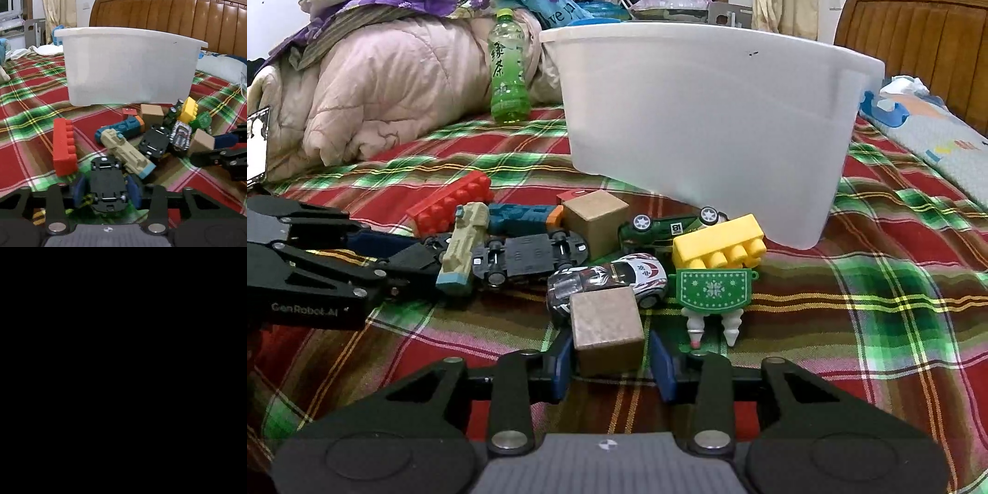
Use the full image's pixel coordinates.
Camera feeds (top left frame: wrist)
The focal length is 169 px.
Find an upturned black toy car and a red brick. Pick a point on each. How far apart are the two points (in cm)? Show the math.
Upturned black toy car: at (106, 178), depth ≈ 14.2 cm
Red brick: at (64, 145), depth ≈ 16.2 cm
Difference in the image plane ≈ 5.0 cm
Depth difference = 16.2 - 14.2 = 2.0 cm
Straight-line distance = √(difference in the image plane² + depth difference²) = √(5.0² + 2.0²) = 5.4 cm
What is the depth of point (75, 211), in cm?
13.2
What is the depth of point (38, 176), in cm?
15.6
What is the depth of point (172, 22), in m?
0.85
